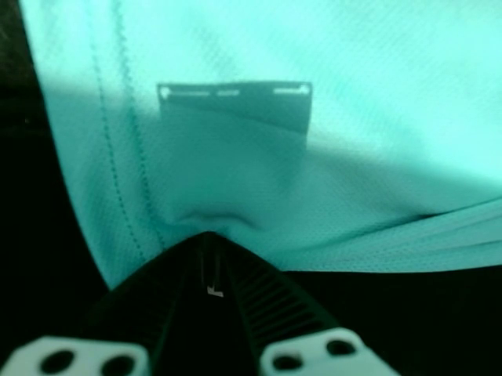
Operator: What's the actual width across the rectangular tag seen at (235, 105)?
[a] 1.7 cm
[b] 2.9 cm
[c] 4.7 cm
Robot: c
